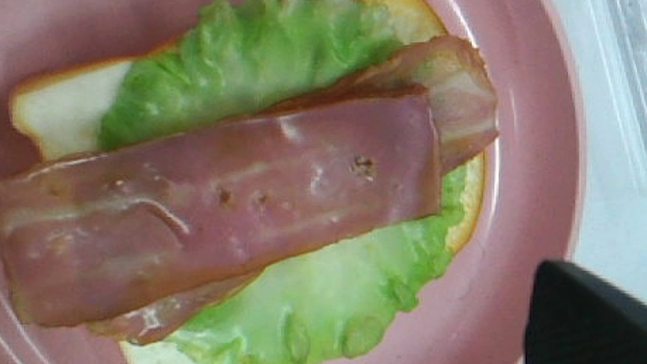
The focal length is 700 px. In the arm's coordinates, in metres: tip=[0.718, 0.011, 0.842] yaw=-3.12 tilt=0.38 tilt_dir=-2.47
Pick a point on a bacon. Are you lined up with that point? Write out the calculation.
Bacon: at (105, 233)
Spot straight below the gripper: (166, 213)
Error right in the image ≈ -0.016 m
Error up in the image ≈ -0.005 m
Image right, in the arm's axes = (cos(yaw), sin(yaw)) = (cos(-3.12), sin(-3.12)) = (-1.000, -0.022)
Image up, in the arm's axes = (-sin(yaw), cos(yaw)) = (0.022, -1.000)
Move = error right × image right + error up × image up = -0.016 × (-1.000, -0.022) + (-0.005) × (0.022, -1.000) = (0.016, 0.005) m
New position = tip + move = (0.718, 0.011) + (0.016, 0.005) = (0.734, 0.016) m
Distance to move = √(0.016² + 0.005²) = 0.017 m
Lined up (within 0.02 m)? 0.017 < 0.02, so yes
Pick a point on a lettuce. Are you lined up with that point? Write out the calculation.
Lettuce: at (325, 304)
Spot straight below the gripper: (166, 213)
Error right in the image ≈ 0.050 m
Error up in the image ≈ -0.032 m
Image right, in the arm's axes = (cos(yaw), sin(yaw)) = (cos(-3.12), sin(-3.12)) = (-1.000, -0.022)
Image up, in the arm's axes = (-sin(yaw), cos(yaw)) = (0.022, -1.000)
Move = error right × image right + error up × image up = 0.050 × (-1.000, -0.022) + (-0.032) × (0.022, -1.000) = (-0.051, 0.031) m
New position = tip + move = (0.718, 0.011) + (-0.051, 0.031) = (0.667, 0.042) m
Distance to move = √((-0.051)² + 0.031²) = 0.060 m
Lined up (within 0.02 m)? 0.060 ≥ 0.02, so no
